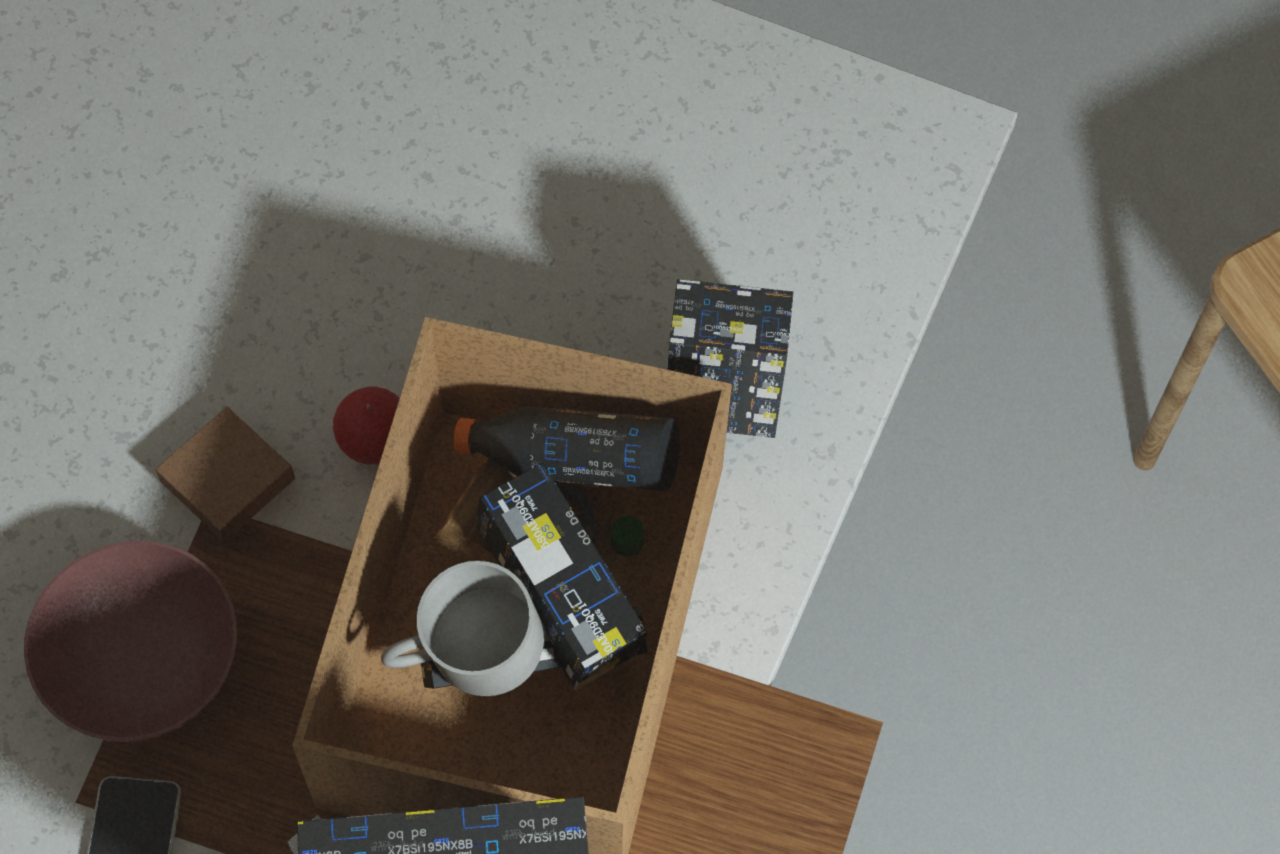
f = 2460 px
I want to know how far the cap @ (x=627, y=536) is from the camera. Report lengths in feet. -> 6.9
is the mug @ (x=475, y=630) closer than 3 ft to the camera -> nope
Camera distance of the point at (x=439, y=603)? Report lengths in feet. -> 6.4
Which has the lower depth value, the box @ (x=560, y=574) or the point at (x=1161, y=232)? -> box @ (x=560, y=574)
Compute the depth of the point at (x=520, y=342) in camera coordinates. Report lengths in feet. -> 6.7
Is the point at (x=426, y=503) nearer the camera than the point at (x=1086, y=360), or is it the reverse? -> point at (x=426, y=503)
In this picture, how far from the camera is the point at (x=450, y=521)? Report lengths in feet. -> 6.7
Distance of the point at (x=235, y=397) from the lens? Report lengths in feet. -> 7.2
